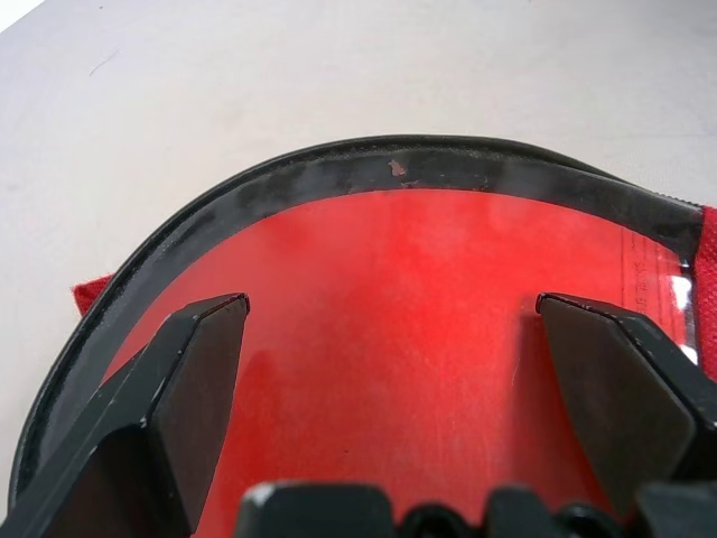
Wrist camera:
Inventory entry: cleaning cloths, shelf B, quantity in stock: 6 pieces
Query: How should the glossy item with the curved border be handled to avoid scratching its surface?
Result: It should be held gently by its outer rim, keeping hard edges away from the glossy face.
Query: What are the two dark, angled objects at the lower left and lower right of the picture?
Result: The fingers of a gripper.
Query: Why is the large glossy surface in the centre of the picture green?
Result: It is red, not green.
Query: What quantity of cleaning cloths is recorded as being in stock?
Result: The recorded quantity of cleaning cloths is 6 pieces.
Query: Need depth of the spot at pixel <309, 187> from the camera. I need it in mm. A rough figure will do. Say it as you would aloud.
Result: one hundred forty-eight millimetres
